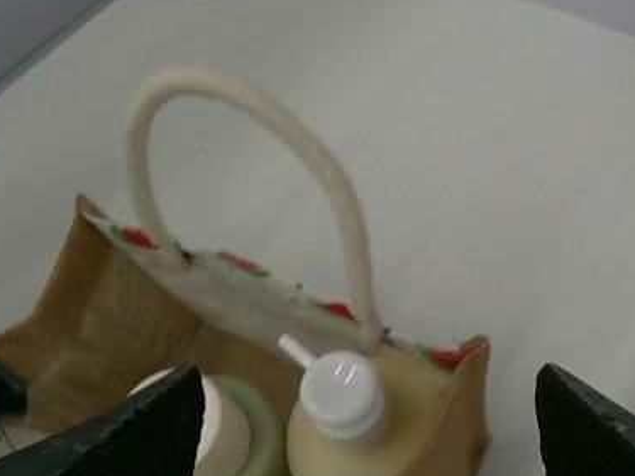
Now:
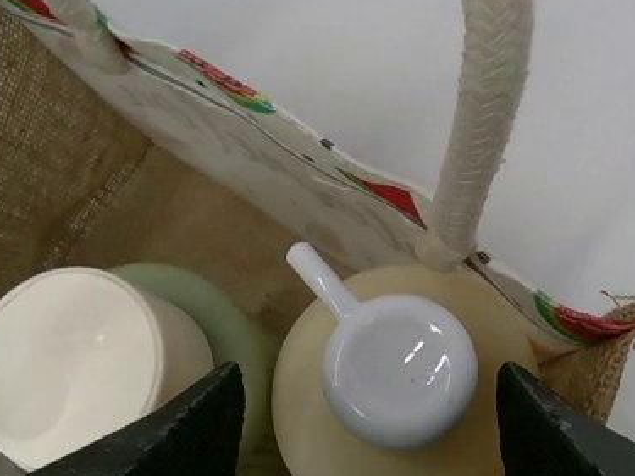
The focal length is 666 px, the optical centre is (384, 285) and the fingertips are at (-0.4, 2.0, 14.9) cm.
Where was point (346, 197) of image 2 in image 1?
[319, 323]
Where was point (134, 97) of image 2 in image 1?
[191, 289]
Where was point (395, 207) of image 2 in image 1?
[341, 317]
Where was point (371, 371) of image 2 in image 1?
[322, 390]
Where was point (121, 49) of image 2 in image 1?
[185, 258]
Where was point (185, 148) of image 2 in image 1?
[223, 319]
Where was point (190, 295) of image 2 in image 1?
[233, 388]
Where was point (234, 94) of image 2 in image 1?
[249, 269]
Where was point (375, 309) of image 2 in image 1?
[324, 360]
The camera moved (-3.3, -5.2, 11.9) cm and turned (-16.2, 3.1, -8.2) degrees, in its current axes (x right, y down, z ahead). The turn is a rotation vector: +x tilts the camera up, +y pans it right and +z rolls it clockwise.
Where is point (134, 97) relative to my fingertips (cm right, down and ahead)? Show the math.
Match in image 1: (191, 289)
Lens distortion: small
Corrected for the turn = (191, 289) rotated by (16.2, -3.1, 8.2) degrees = (157, 62)
Disparity in y = 62 − 97 = -35 px
Pixels from centre = 62 − 285 = -223 px
Depth = (focal length × move down − pixels from centre × move ahead) / disparity = (666 × (-5.2) − (-223) × 11.9) / (-35) = (-3463.2 − (-2653.7)) / (-35) = -809.5 / (-35) = 23.1 cm
Right of the camera = (x − centre x) × depth / focal length = (134 − 384) × 23.1 / 666 = -8.7 cm
Down from the camera = (y − centre y) × depth / focal length = (97 − 285) × 23.1 / 666 = -6.5 cm
Offset = (right, down, depth) − fingertips = (-8.7, -6.5, 23.1) − (-0.4, 2.0, 14.9) = (-8.3, -8.5, 8.2) cm
Is that point where the fingertips would close? no
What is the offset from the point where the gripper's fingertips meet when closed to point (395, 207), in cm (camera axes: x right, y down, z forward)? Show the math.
Match in image 1: (341, 317)
Lens distortion: small
Corrected for the turn = (341, 317) rotated by (16.2, -3.1, 8.2) degrees = (312, 117)
Disparity in y = 117 − 207 = -90 px
Pixels from centre = 117 − 285 = -168 px
Depth = (focal length × move down − pixels from centre × move ahead) / disparity = (666 × (-5.2) − (-168) × 11.9) / (-90) = (-3463.2 − (-1999.2)) / (-90) = -1464 / (-90) = 16.3 cm
Right of the camera = (x − centre x) × depth / focal length = (395 − 384) × 16.3 / 666 = 0.3 cm
Down from the camera = (y − centre y) × depth / focal length = (207 − 285) × 16.3 / 666 = -1.9 cm
Offset = (right, down, depth) − fingertips = (0.3, -1.9, 16.3) − (-0.4, 2.0, 14.9) = (0.7, -3.9, 1.4) cm
Is that point where the fingertips would close? no
